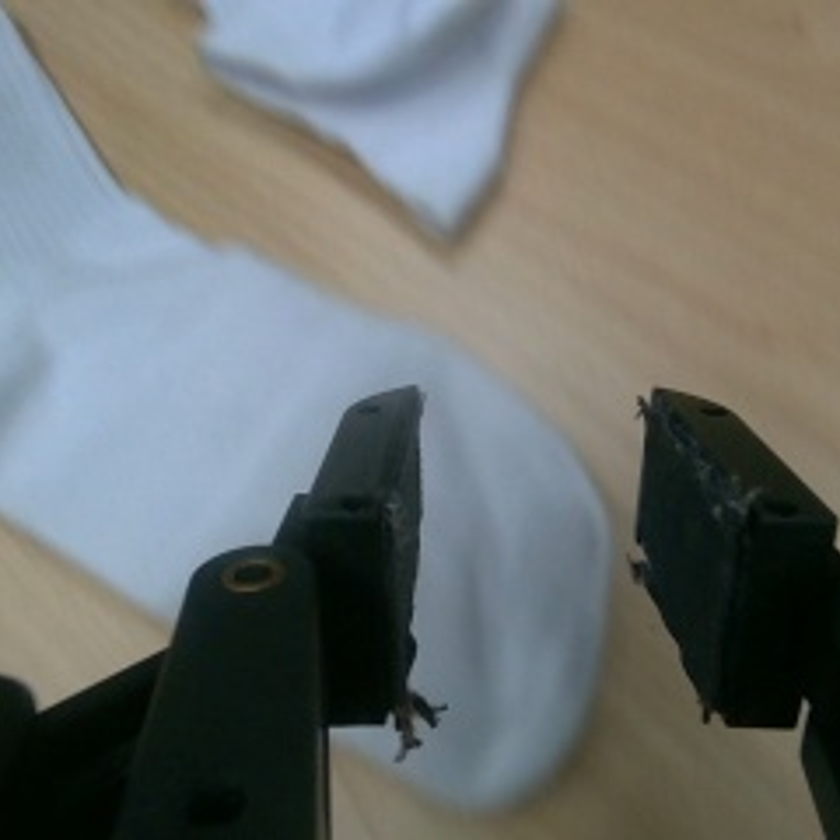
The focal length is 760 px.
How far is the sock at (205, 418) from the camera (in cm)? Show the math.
True size ≈ 8.1 cm
Edges: (91, 572), (304, 286)
Size in the image = √((304 - 91)² + (572 - 286)²) = 357 px
Depth = focal length · true size / size in the image = 760 · 8.1 / 357 = 17.2 cm
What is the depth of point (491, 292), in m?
0.188
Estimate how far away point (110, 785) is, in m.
0.062
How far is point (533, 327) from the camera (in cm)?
18.4
